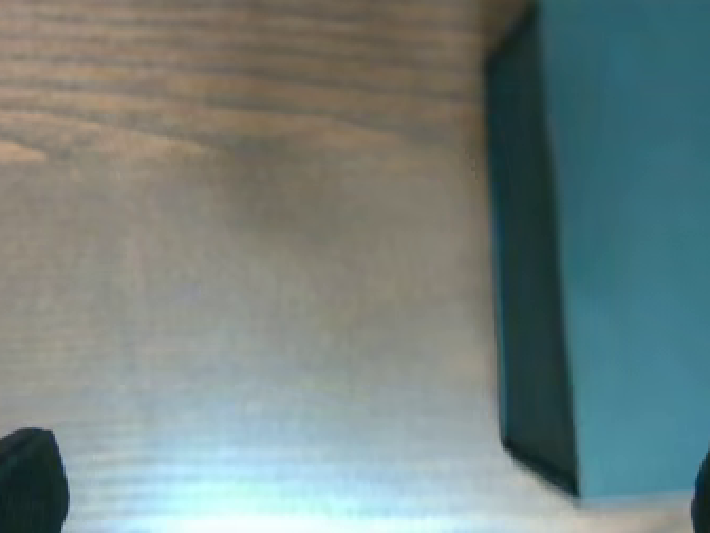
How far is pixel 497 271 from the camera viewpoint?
31.7cm

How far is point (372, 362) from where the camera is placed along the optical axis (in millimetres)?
310

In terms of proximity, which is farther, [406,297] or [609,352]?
[406,297]

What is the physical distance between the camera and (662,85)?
0.24 meters

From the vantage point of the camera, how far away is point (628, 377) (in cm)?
23.1

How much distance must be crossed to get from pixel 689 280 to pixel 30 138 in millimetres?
276

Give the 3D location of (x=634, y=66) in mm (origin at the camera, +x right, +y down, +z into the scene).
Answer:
(102, -73, 242)

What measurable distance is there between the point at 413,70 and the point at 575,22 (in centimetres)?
9.5

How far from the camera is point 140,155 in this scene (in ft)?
1.01

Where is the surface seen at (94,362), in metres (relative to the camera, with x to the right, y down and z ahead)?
(-0.112, 0.041, 0.300)

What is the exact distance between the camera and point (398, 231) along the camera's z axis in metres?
0.32

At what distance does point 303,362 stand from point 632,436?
0.460 ft

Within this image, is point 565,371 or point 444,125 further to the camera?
point 444,125

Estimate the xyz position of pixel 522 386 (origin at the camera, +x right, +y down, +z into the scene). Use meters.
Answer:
(0.069, 0.049, 0.283)

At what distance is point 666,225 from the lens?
237 millimetres

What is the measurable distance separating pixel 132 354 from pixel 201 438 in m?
0.05

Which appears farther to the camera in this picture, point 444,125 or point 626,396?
point 444,125

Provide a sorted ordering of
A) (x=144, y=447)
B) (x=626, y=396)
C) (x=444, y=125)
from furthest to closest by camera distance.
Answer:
(x=444, y=125)
(x=144, y=447)
(x=626, y=396)

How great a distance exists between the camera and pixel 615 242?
23.6 cm

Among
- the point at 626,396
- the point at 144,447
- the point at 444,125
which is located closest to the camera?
the point at 626,396

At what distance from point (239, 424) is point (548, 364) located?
135mm

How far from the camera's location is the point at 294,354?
1.009 feet

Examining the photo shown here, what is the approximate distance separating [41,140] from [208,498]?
17.2 cm
